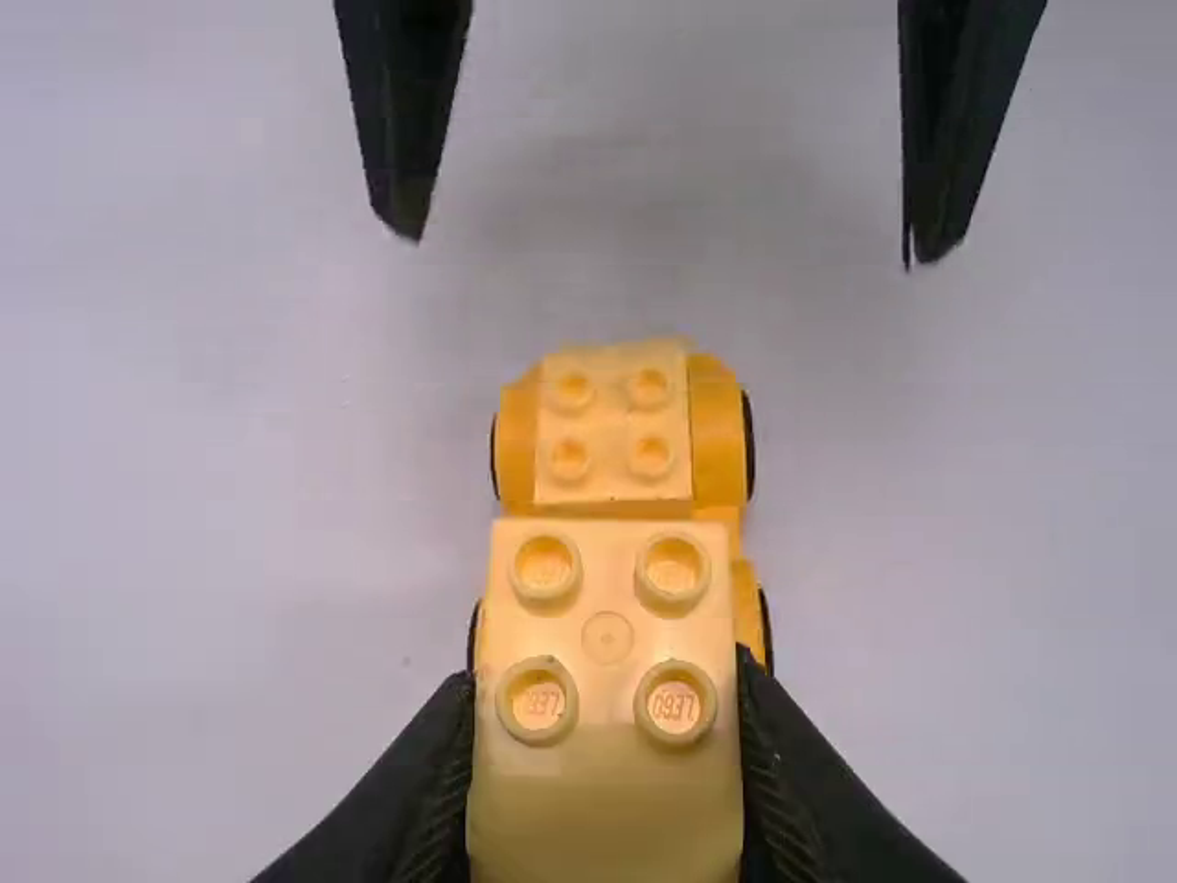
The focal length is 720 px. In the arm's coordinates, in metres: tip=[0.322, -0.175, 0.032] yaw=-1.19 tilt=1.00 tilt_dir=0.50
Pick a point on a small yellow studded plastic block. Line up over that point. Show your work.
Small yellow studded plastic block: at (607, 734)
Spot straight below the gripper: (607, 709)
Offset right in the image ≈ 0.001 m
Offset up in the image ≈ -0.005 m
Image right, in the arm's axes = (cos(yaw), sin(yaw)) = (cos(-1.19), sin(-1.19)) = (0.372, -0.928)
Image up, in the arm's axes = (-sin(yaw), cos(yaw)) = (0.928, 0.372)
Move = offset right × image right + offset up × image up = 0.001 × (0.372, -0.928) + (-0.005) × (0.928, 0.372) = (-0.004, -0.003) m
New position = tip + move = (0.322, -0.175) + (-0.004, -0.003) = (0.318, -0.178) m
Distance to move = √((-0.004)² + (-0.003)²) = 0.005 m
Lined up already (within 0.02 m)? 0.005 < 0.02, so yes
